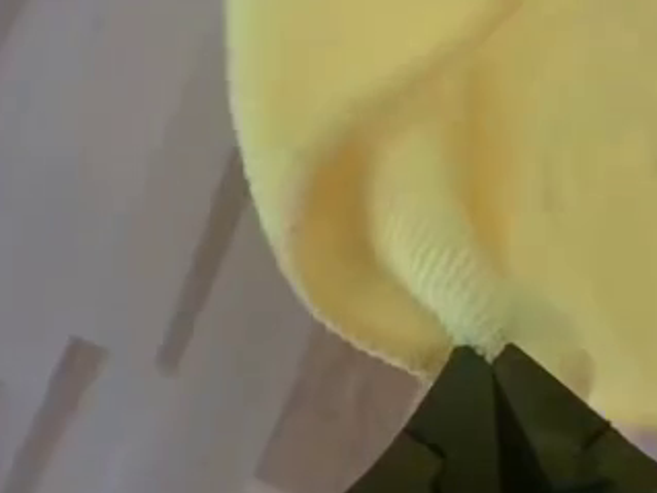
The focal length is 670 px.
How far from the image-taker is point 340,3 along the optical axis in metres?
0.156

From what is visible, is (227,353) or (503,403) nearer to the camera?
(503,403)

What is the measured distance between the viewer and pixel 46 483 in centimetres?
26.6

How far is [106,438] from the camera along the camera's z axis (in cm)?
26.7

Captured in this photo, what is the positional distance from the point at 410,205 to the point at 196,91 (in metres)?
0.179

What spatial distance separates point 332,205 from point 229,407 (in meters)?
0.153

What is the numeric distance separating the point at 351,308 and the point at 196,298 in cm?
15.4

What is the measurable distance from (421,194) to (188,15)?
19.7 cm

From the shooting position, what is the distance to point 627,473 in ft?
0.200

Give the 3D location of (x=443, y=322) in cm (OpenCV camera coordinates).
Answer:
(2.1, 1.4, 12.0)

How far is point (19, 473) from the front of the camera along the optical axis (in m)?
0.267

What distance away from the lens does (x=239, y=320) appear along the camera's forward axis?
0.269 metres

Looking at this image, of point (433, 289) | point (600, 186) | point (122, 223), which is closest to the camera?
point (433, 289)

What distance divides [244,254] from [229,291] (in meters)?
0.016

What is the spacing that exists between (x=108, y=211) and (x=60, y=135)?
1.49 inches

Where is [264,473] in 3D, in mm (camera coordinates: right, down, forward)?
(-24, 87, 259)

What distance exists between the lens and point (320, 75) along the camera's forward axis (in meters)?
0.148

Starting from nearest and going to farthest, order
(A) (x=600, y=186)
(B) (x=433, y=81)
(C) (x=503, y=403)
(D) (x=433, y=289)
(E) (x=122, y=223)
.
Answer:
(C) (x=503, y=403), (D) (x=433, y=289), (B) (x=433, y=81), (A) (x=600, y=186), (E) (x=122, y=223)

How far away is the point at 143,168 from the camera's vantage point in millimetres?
282

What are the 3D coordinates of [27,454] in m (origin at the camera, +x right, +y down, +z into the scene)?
(-0.114, 0.080, 0.268)

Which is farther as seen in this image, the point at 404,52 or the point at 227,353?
the point at 227,353

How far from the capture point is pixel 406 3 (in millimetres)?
161

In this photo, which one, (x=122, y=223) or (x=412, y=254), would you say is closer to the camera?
(x=412, y=254)
